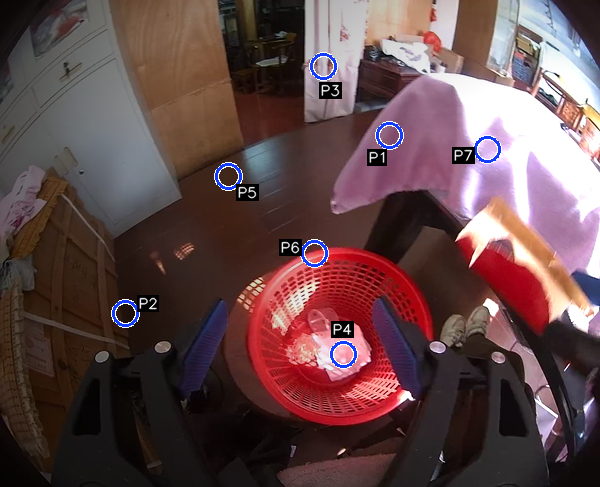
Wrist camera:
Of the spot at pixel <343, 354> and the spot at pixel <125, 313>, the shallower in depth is the spot at pixel <343, 354>.
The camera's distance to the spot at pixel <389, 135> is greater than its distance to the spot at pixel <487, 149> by 9.5 centimeters.
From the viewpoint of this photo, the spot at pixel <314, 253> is 27.9 centimeters away.
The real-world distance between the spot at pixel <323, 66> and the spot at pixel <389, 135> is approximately 162.4 centimeters.
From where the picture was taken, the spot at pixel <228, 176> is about 125.5 centimeters away.
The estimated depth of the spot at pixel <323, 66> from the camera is 135.0 centimeters.
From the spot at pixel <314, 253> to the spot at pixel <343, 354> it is 19.5 centimeters.
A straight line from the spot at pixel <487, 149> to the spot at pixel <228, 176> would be 129.6 centimeters long.
